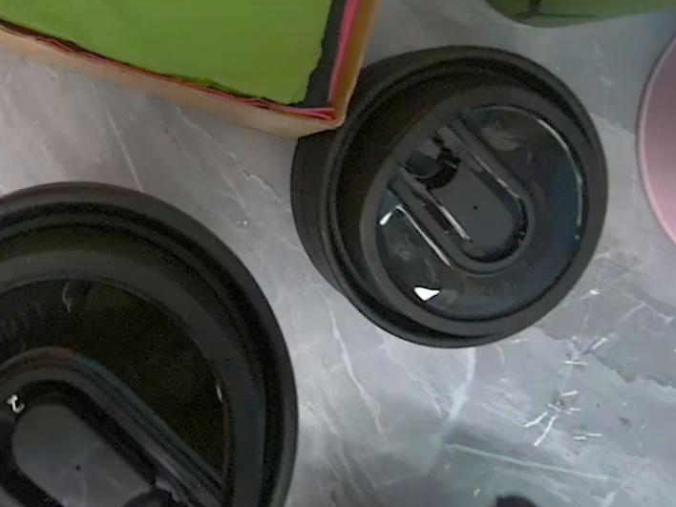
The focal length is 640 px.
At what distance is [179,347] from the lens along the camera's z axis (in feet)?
0.400

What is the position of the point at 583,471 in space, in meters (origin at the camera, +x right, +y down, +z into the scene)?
(0.087, 0.074, 0.286)

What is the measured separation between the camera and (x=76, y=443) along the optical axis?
116 millimetres

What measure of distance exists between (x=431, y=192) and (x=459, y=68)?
3.9 cm

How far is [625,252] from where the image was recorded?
0.282 m

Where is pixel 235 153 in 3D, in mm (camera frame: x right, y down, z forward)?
(-39, -35, 236)

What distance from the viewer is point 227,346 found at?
0.124m

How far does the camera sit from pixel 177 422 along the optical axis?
0.402 ft

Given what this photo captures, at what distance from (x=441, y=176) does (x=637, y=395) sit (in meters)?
0.136

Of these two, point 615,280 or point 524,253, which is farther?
point 615,280

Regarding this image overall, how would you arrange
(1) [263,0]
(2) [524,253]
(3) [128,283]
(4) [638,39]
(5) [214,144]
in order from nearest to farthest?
(3) [128,283], (1) [263,0], (2) [524,253], (5) [214,144], (4) [638,39]

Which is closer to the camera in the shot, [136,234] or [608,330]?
[136,234]

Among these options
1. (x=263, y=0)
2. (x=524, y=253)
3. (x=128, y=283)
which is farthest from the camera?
(x=524, y=253)

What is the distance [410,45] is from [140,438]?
0.180m

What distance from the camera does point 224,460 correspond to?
12.6 centimetres

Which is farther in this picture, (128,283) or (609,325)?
(609,325)

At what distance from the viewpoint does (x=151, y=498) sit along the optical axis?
4.78 inches

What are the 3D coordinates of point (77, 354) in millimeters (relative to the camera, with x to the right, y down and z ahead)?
(-48, 18, 113)

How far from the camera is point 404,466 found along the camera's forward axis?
0.267 meters

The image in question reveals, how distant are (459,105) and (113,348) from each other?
121 millimetres

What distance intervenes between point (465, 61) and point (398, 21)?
2.00 inches

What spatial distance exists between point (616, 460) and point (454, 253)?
127 millimetres

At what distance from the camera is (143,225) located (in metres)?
0.122
